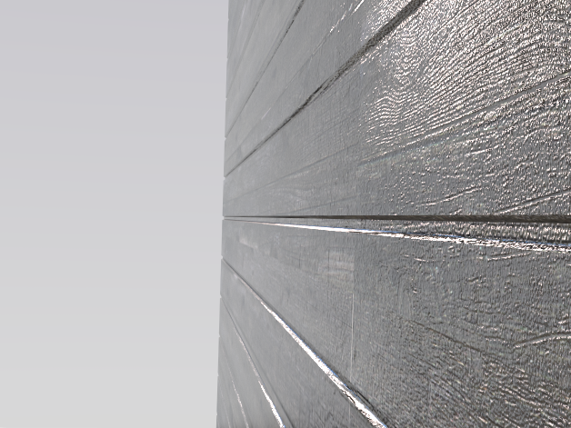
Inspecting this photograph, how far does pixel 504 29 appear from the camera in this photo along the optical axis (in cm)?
34

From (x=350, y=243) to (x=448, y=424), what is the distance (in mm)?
250

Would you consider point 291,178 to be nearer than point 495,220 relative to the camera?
No

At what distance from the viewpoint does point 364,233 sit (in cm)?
58

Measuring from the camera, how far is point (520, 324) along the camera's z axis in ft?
1.03

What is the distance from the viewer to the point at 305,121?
2.88 feet

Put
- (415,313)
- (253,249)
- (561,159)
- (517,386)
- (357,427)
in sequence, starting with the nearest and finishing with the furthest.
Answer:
(561,159) < (517,386) < (415,313) < (357,427) < (253,249)

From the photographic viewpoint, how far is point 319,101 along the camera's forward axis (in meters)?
0.79

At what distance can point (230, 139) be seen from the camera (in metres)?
2.26

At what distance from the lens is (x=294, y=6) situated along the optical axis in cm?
100

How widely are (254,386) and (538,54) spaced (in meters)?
1.12

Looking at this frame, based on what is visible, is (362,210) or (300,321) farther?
(300,321)

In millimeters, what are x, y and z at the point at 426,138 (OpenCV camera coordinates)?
(76, -41, 440)

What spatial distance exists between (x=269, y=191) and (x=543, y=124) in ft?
3.01

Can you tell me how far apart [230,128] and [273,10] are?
3.57ft

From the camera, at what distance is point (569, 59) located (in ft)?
0.93

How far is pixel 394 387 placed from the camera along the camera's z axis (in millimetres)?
488

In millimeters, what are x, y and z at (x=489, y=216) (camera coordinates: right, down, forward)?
(88, 1, 351)

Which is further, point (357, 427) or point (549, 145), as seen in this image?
point (357, 427)

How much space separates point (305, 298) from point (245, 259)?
0.77m

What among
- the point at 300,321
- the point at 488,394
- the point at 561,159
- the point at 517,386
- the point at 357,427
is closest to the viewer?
the point at 561,159

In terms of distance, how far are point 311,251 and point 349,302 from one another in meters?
0.19

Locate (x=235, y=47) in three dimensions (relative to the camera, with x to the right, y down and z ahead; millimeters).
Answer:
(-136, -447, 2173)
